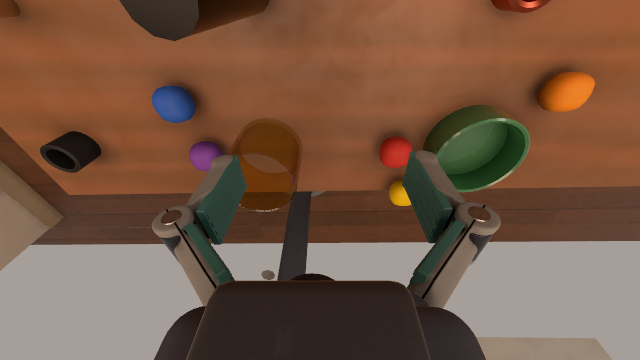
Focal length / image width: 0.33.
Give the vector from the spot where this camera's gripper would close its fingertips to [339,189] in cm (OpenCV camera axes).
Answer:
(2.4, 1.9, 16.9)

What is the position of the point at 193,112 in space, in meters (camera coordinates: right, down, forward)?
(-0.124, -0.066, 0.224)

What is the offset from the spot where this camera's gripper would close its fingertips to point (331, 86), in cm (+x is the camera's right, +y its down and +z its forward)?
(0.9, -8.4, 8.5)

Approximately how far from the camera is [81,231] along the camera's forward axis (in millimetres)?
1687

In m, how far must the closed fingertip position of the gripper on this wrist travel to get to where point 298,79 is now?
0.123

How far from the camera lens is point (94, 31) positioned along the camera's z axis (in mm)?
196

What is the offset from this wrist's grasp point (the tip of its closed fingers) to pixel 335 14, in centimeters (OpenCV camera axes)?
(1.1, -12.8, 4.9)

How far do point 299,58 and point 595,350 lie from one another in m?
4.791

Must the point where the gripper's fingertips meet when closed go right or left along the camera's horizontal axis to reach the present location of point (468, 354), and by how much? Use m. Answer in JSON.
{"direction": "right", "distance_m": 0.027}

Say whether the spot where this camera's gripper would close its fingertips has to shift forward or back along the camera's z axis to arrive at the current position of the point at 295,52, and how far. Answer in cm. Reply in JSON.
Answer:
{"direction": "forward", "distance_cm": 6.7}

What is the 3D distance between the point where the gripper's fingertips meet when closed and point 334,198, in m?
1.297

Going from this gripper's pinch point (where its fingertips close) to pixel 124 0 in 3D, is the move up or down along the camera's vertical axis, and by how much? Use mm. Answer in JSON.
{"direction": "up", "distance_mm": 55}

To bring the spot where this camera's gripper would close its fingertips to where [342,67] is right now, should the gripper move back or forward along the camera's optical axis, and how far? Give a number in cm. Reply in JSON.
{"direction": "forward", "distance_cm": 7.4}

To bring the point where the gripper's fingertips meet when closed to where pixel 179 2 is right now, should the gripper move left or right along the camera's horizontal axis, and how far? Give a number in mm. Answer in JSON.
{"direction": "left", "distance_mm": 50}

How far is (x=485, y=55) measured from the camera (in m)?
0.202

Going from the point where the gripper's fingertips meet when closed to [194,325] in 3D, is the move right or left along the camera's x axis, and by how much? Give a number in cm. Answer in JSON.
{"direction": "left", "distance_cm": 3.0}

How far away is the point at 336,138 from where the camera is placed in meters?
0.257

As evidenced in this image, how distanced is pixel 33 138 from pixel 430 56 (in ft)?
1.436

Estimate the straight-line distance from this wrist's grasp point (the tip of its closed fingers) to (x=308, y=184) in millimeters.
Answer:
166

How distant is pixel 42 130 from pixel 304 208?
0.811m
